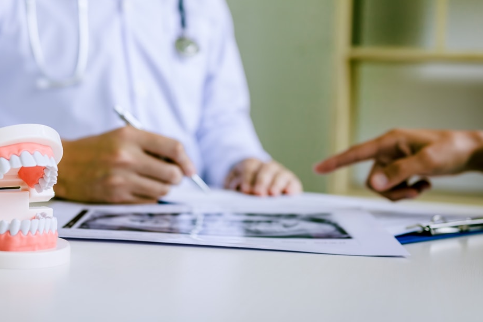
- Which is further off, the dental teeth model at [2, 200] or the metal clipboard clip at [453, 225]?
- the metal clipboard clip
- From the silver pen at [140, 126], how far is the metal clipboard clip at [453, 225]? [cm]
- 34.5 cm
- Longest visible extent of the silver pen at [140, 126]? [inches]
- 5.4 in
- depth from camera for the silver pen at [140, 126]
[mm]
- 967 mm
